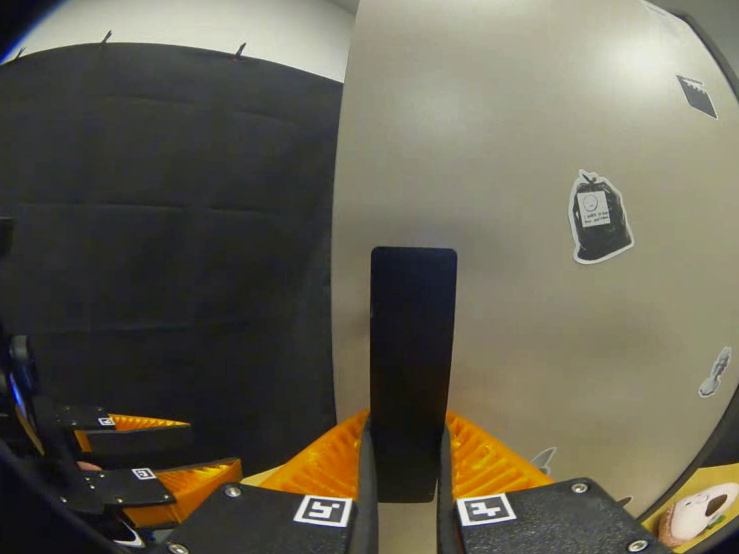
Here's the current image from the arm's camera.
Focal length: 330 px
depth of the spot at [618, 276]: 11.7 cm
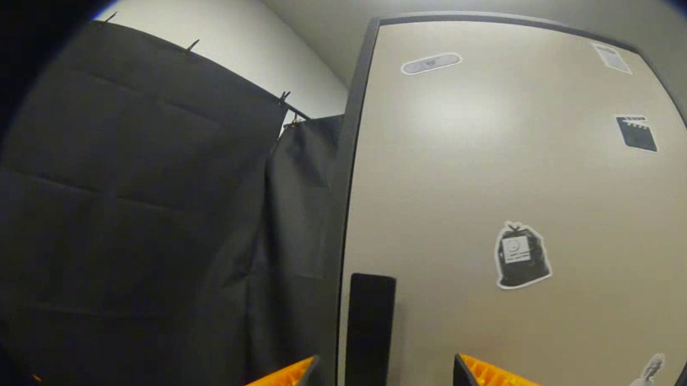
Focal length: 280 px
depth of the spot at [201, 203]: 73.4 cm
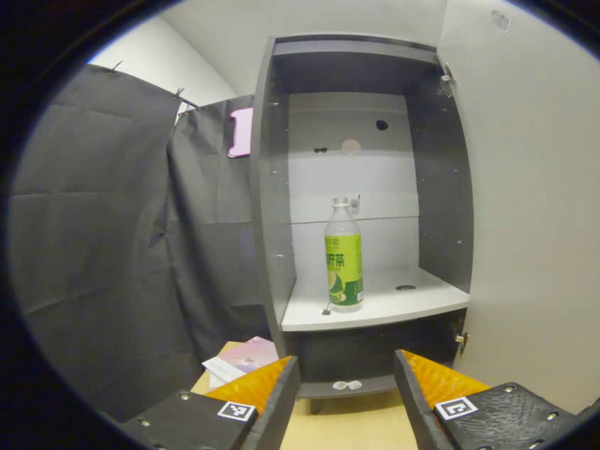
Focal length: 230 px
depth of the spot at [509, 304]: 21.1 cm
